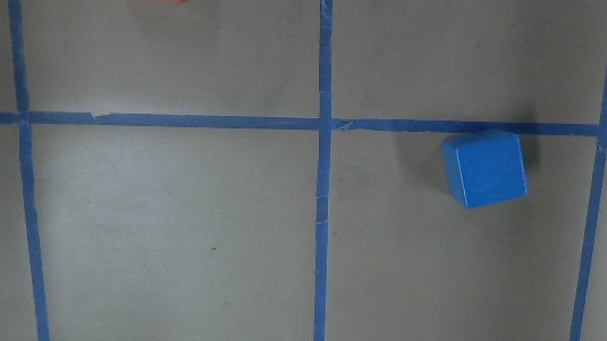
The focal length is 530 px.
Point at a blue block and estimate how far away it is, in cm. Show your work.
Position in the image: (483, 163)
Edge pixels: (447, 175), (521, 160)
Apparent span = √((521 - 447)² + (175 - 160)²) = 76 px
Real span ≈ 5.9 cm
Distance from the camera = focal length · real span / apparent span = 530 · 5.9 / 76 = 41.1 cm
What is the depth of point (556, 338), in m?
0.487
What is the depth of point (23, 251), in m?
0.451
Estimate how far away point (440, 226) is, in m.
0.459
